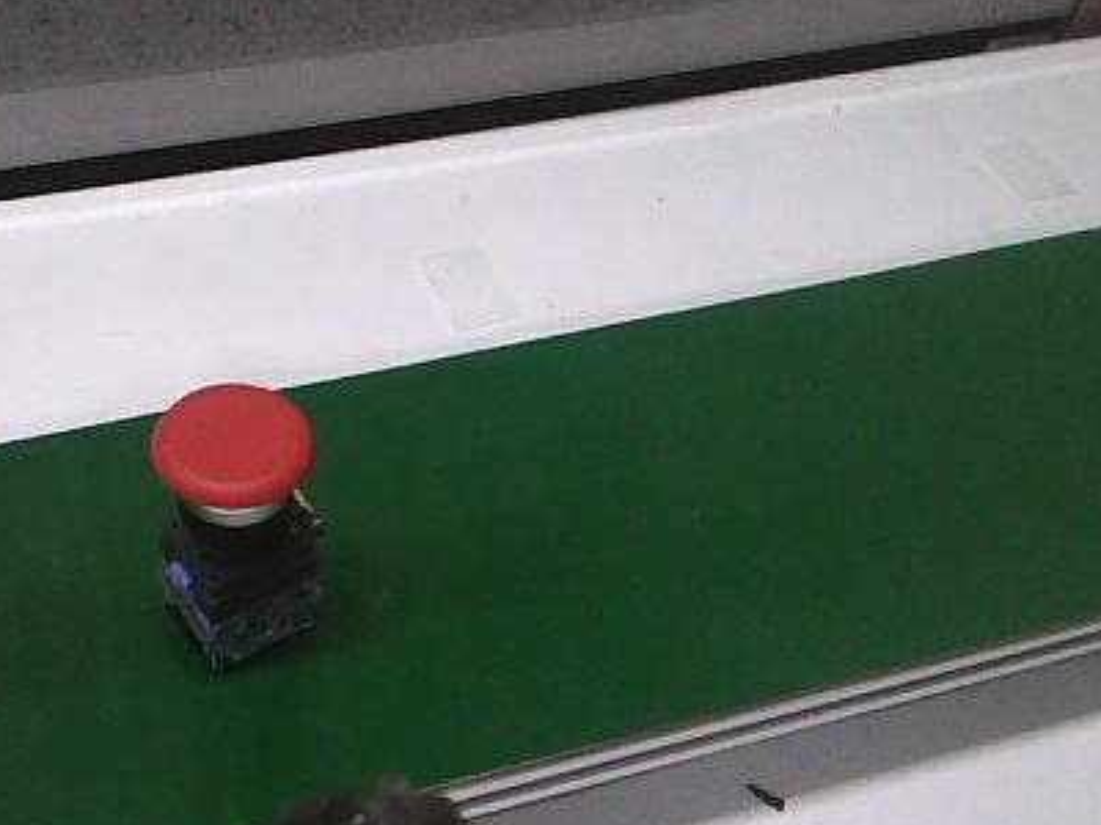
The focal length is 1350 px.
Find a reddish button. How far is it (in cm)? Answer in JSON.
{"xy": [235, 444], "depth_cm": 31.9}
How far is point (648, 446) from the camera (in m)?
0.421
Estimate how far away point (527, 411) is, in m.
0.428
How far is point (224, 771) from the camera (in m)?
0.348
